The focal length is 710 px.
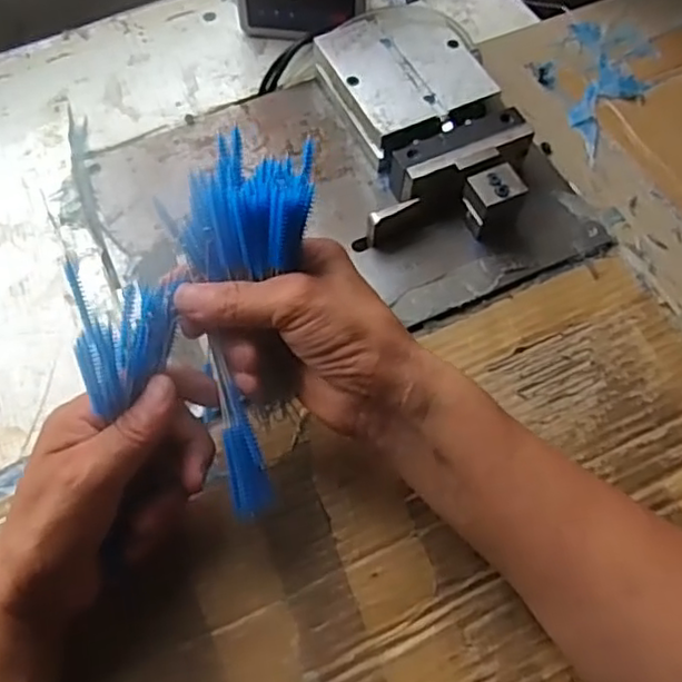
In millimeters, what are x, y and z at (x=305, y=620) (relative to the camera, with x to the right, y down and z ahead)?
(-21, 146, 396)

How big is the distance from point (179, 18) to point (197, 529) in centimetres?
44.2

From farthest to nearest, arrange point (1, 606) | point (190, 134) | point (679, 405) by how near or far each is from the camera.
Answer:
point (190, 134)
point (679, 405)
point (1, 606)

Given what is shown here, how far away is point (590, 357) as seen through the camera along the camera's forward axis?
464 mm

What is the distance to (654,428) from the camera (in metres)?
0.447

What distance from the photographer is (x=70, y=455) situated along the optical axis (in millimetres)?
338

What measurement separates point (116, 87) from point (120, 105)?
0.068ft

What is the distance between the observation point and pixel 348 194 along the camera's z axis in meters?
0.507

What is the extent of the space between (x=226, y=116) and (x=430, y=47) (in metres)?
0.162

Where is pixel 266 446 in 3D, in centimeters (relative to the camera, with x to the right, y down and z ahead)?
(-4.5, 6.1, 43.0)

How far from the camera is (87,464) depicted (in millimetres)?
331

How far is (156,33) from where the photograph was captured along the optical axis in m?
0.589

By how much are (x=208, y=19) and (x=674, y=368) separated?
461mm

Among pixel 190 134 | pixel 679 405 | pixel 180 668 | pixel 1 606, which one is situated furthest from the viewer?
pixel 190 134

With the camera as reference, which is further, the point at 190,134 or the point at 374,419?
the point at 190,134

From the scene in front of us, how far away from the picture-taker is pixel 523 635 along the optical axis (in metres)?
0.402

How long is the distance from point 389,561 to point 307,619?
53 millimetres

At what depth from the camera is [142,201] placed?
19.67 inches

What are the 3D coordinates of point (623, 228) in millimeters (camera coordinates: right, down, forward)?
(191, -79, 501)

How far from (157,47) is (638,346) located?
17.46 inches

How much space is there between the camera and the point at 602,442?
1.447ft

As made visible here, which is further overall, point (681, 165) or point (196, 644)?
point (681, 165)

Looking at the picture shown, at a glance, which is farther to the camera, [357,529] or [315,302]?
[357,529]
